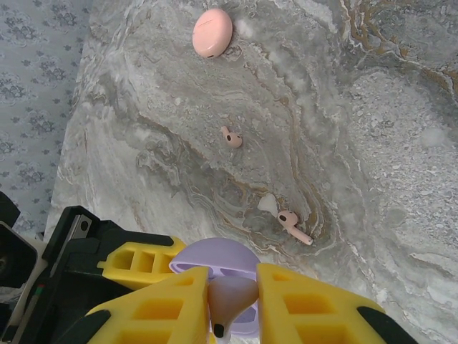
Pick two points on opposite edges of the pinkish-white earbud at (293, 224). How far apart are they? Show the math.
True size ≈ 3.3 cm
Opposite edges: (281, 211), (311, 244)
Size in pixels = √((311 - 281)² + (244 - 211)²) = 45 px
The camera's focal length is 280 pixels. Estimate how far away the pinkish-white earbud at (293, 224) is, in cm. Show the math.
Distance = focal length · true size / size in pixels = 280 · 3.3 / 45 = 20.5 cm
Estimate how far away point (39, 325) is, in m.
0.128
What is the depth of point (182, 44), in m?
0.347
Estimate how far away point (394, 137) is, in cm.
18.5
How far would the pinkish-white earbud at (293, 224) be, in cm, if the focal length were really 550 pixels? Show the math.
Distance = focal length · true size / size in pixels = 550 · 3.3 / 45 = 40.3 cm
